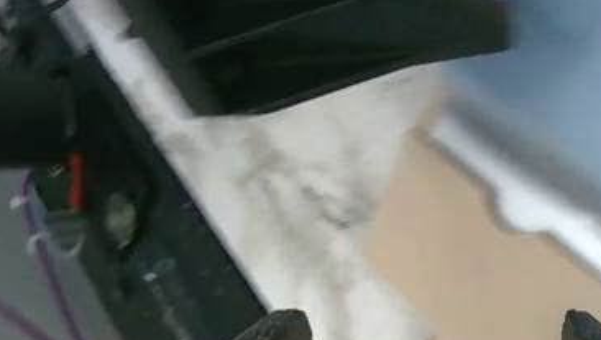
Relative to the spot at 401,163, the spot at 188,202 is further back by 14.5 centimetres.
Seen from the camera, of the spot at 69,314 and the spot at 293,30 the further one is the spot at 69,314.
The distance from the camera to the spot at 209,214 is 37.9 centimetres.
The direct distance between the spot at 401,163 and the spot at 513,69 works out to 5.9 centimetres.
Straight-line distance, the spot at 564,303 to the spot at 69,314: 39.7 centimetres.
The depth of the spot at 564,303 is 20.5 centimetres.
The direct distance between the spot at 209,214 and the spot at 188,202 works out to 2.5 centimetres.
